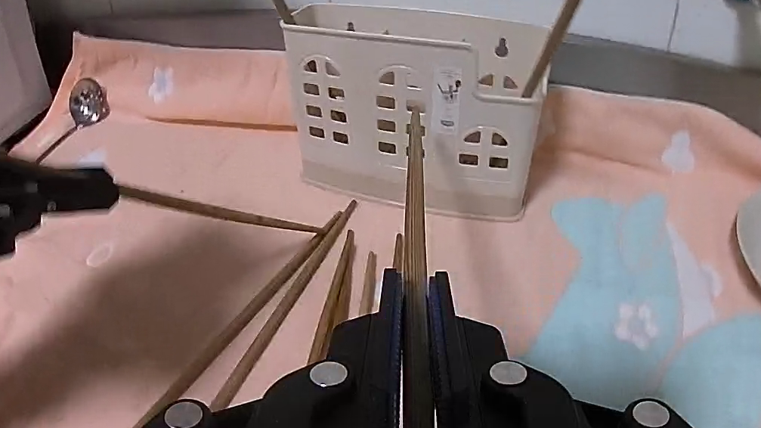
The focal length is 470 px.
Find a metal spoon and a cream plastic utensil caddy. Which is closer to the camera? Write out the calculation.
Metal spoon: at (89, 99), depth ≈ 48.9 cm
Cream plastic utensil caddy: at (362, 64), depth ≈ 31.5 cm
Compare the depths: 31.5 < 48.9
Closer: cream plastic utensil caddy
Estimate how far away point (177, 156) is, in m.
0.432
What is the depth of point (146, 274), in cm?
30.3
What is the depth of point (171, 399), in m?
0.222
